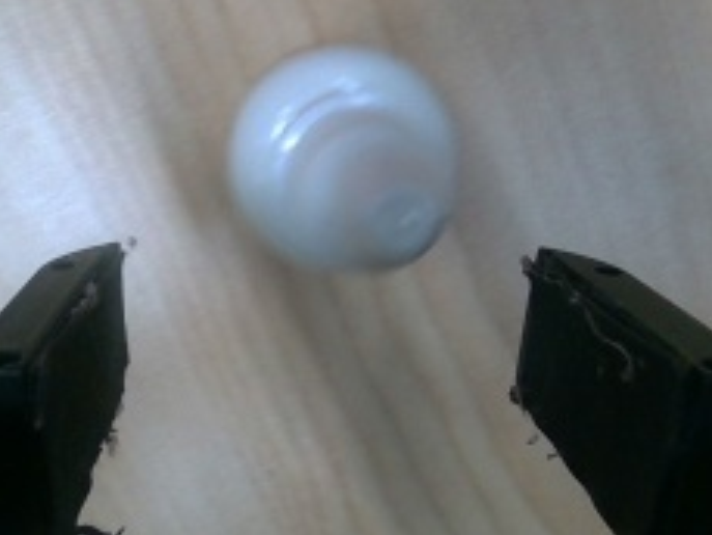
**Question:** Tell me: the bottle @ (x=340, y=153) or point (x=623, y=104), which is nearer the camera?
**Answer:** The bottle @ (x=340, y=153) is closest.

